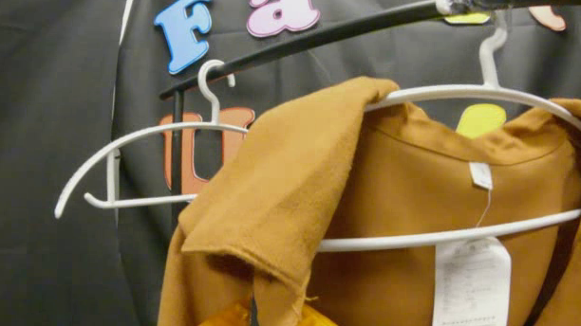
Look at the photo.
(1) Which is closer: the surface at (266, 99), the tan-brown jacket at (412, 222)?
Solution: The tan-brown jacket at (412, 222)
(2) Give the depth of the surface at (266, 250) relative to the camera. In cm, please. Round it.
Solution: 10 centimeters
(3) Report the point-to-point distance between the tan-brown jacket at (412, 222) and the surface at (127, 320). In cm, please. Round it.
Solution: 109 centimeters
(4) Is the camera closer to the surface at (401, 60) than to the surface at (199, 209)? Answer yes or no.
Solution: No
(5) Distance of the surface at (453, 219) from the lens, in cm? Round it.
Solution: 16 centimeters
